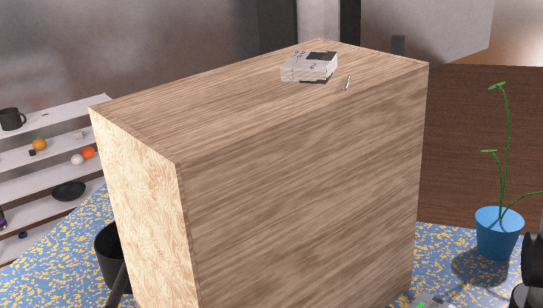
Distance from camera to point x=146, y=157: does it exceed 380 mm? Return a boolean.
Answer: true
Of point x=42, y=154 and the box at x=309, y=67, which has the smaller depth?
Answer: box at x=309, y=67
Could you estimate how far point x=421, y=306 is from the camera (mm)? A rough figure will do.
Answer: 995
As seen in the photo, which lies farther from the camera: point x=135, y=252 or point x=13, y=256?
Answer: point x=13, y=256
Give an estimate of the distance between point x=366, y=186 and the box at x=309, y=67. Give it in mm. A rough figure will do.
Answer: 220
